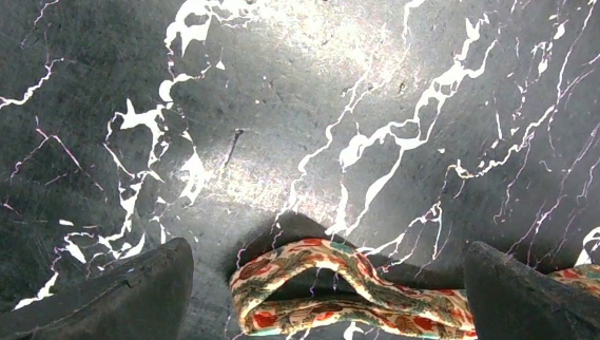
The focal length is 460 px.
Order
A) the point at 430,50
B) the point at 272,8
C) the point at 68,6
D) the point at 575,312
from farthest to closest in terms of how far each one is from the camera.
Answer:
the point at 430,50
the point at 272,8
the point at 68,6
the point at 575,312

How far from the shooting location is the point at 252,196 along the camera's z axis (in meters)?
0.252

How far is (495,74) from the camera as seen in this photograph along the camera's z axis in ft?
0.874

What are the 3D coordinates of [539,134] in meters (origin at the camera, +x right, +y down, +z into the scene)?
(0.157, -0.023, 0.287)

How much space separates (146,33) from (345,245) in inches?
6.18

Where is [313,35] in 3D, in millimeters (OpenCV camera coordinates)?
(8, -68, 234)

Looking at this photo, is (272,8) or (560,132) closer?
(272,8)

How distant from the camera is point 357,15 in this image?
0.237 metres

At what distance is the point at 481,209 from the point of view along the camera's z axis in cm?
29.4

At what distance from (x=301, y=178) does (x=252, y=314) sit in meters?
0.079

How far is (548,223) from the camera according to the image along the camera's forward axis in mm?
312

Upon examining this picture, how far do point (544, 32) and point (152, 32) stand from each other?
0.220 m

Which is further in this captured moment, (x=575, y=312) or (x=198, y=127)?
(x=198, y=127)

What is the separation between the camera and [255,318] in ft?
0.819

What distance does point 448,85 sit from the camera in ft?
0.856

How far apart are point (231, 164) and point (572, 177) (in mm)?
235

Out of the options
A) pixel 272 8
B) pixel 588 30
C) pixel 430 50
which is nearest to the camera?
pixel 272 8

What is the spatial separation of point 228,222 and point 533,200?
0.207 meters

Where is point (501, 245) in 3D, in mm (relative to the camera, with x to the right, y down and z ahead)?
(142, 53, 307)

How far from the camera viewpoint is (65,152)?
22.3 centimetres

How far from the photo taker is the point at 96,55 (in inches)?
8.42

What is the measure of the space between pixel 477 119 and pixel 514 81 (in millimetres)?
32
